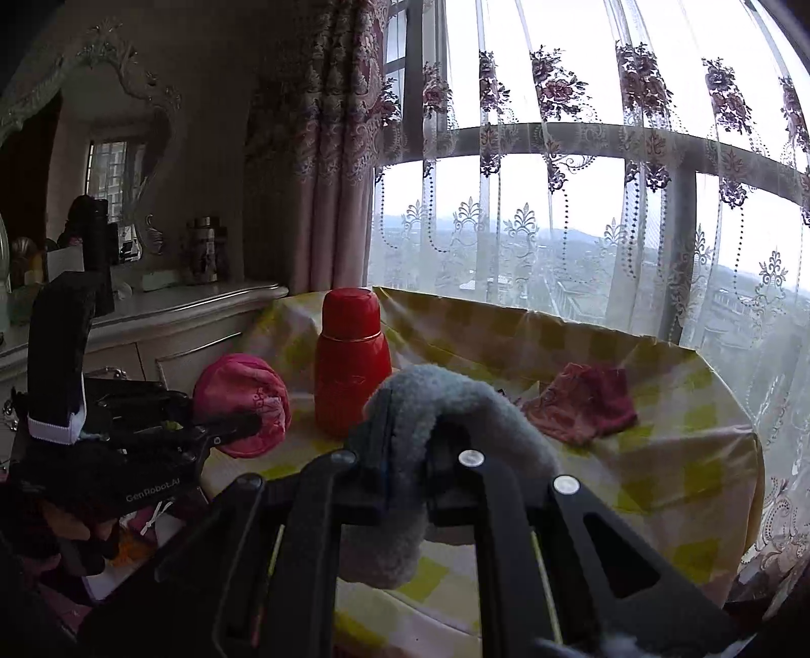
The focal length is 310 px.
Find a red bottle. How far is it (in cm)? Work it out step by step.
Location: (353, 359)
Edge pixels: (315, 363), (390, 363)
Size in the image = 390 - 315 = 75 px
Actual size ~ 11.8 cm
Depth = focal length * actual size / size in the image = 310 * 11.8 / 75 = 48.8 cm
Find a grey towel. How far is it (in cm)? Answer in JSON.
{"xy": [380, 556], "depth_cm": 7.7}
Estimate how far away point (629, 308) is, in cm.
52.6
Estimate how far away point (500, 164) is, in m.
0.622
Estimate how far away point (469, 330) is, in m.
0.686
